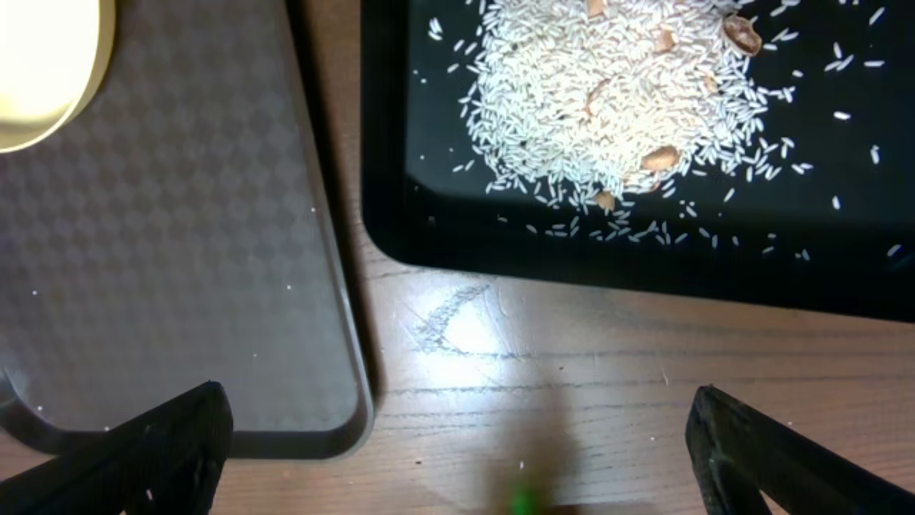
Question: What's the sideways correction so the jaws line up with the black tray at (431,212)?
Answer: Left: 13 millimeters

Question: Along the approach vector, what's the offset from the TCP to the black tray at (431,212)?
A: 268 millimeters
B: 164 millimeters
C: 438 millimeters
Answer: B

